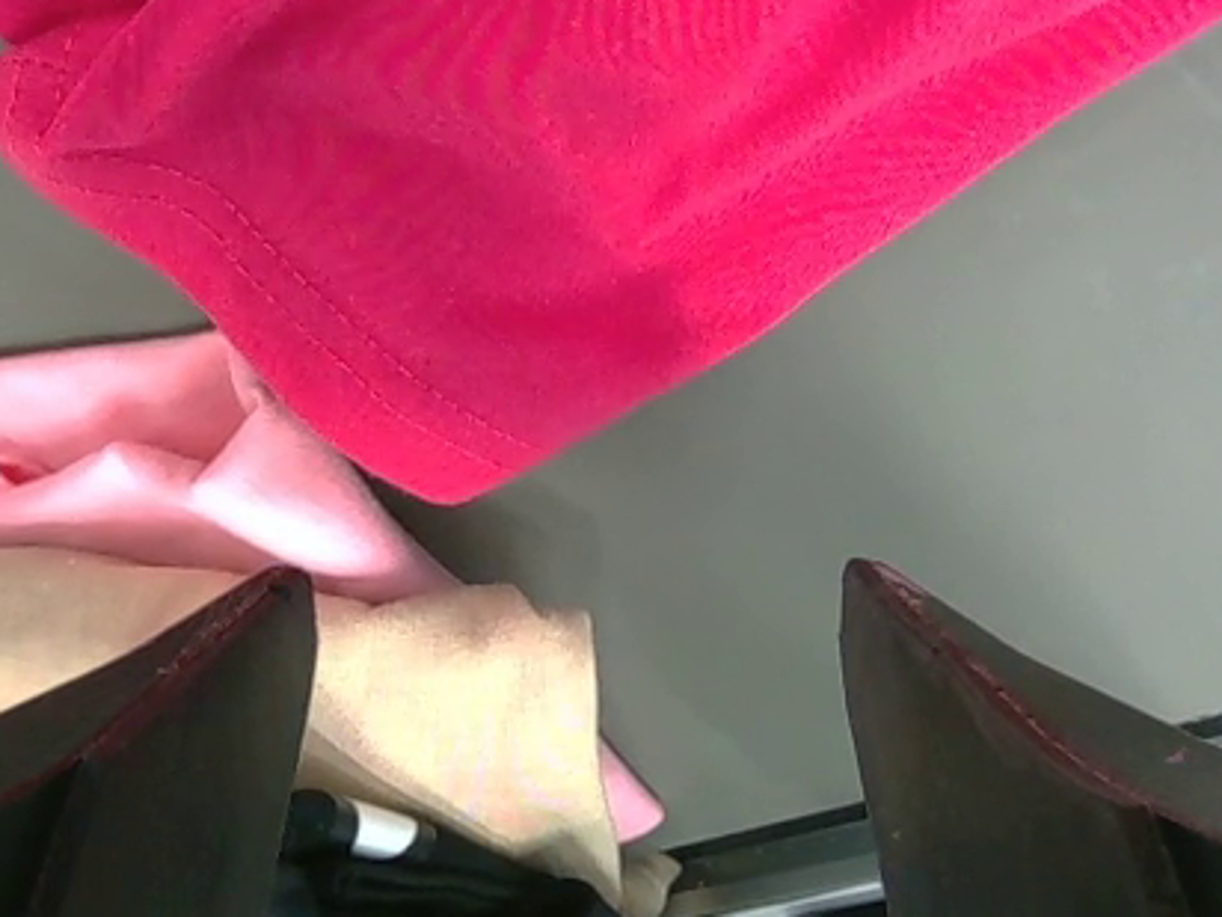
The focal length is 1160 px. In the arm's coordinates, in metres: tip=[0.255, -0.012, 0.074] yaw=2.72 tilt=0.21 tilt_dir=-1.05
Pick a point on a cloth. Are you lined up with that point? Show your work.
Cloth: at (499, 63)
Where the gripper would land: (624, 363)
Error right in the image ≈ -0.016 m
Error up in the image ≈ 0.051 m
Image right, in the arm's axes = (cos(yaw), sin(yaw)) = (cos(2.72), sin(2.72)) = (-0.912, 0.409)
Image up, in the arm's axes = (-sin(yaw), cos(yaw)) = (-0.409, -0.912)
Move = error right · image right + error up · image up = -0.016 · (-0.912, 0.409) + 0.051 · (-0.409, -0.912) = (-0.006, -0.053) m
New position = tip + move = (0.255, -0.012) + (-0.006, -0.053) = (0.249, -0.065) m
Length of the move = √((-0.006)² + (-0.053)²) = 0.053 m
Lined up (within 0.02 m)? 0.053 ≥ 0.02, so no
